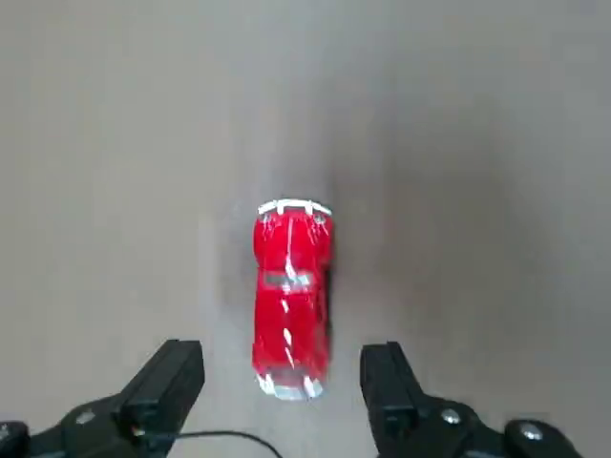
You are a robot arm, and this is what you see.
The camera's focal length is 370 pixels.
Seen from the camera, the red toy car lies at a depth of 8 inches.
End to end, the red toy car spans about 5 inches.
